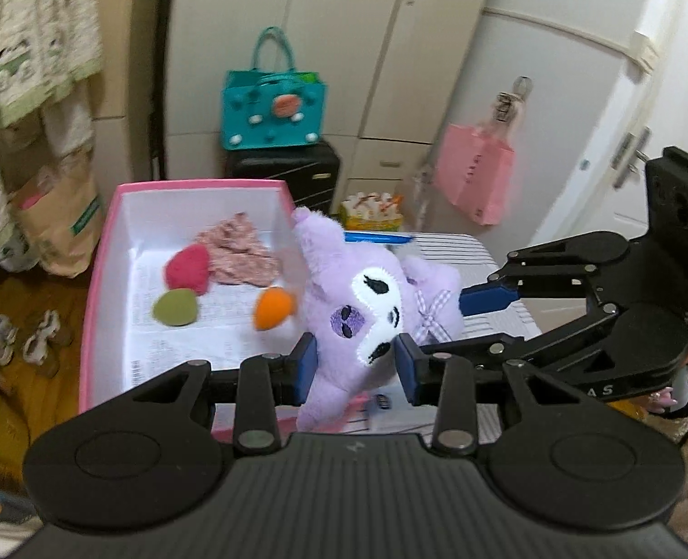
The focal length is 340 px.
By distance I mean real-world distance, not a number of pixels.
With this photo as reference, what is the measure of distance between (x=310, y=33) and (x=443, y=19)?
19.69 inches

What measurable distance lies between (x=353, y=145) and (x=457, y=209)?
1.548ft

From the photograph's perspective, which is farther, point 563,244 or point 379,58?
point 379,58

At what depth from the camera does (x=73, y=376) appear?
82.9 centimetres

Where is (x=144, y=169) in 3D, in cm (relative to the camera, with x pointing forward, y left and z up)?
(117.7, 83.1, 44.1)

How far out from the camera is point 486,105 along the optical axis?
1046 mm

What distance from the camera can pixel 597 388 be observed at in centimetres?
10.7

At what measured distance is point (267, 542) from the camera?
0.116ft

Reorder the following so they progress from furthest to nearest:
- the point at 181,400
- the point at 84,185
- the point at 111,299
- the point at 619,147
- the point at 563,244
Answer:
the point at 84,185
the point at 619,147
the point at 111,299
the point at 563,244
the point at 181,400

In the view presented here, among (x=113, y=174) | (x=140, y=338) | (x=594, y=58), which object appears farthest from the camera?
(x=113, y=174)

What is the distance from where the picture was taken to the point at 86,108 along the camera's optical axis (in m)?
0.796

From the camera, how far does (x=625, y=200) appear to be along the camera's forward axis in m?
0.821

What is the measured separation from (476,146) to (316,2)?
71.2cm

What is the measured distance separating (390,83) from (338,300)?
46.42 inches

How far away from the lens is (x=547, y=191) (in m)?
0.846

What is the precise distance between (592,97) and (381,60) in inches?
28.03

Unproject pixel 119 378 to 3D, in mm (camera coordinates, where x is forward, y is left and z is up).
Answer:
(270, 219, -99)

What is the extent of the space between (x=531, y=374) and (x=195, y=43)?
1.105 m

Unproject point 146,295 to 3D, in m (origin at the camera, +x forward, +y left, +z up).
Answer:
(0.367, 0.242, -0.022)

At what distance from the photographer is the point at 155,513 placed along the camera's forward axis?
0.036m

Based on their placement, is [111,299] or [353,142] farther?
[353,142]

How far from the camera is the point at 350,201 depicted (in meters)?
1.435

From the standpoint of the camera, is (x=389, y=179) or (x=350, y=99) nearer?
(x=350, y=99)
